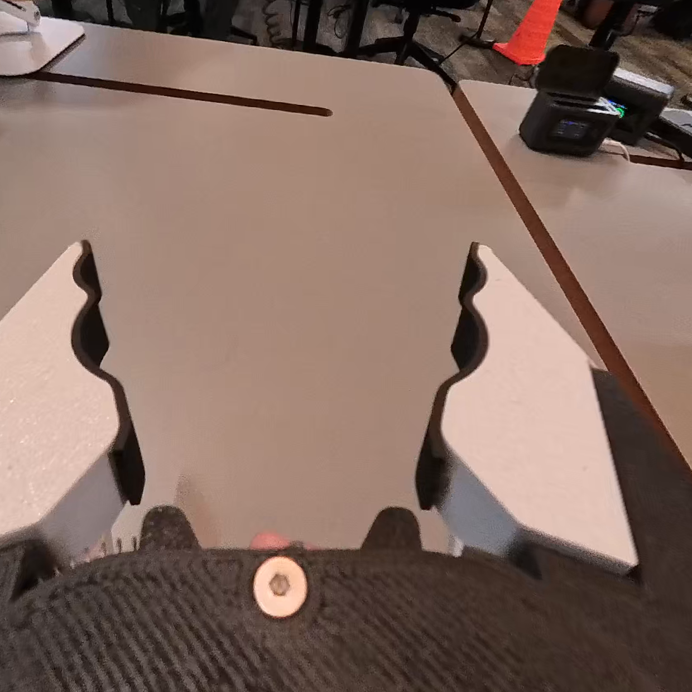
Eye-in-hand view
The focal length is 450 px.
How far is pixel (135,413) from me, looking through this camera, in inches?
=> Estimated at 8.4 in.
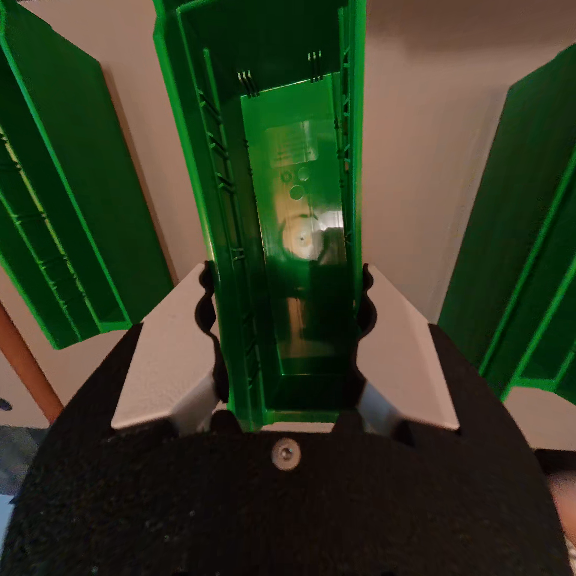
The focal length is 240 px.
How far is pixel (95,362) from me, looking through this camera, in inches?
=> Estimated at 16.2 in.
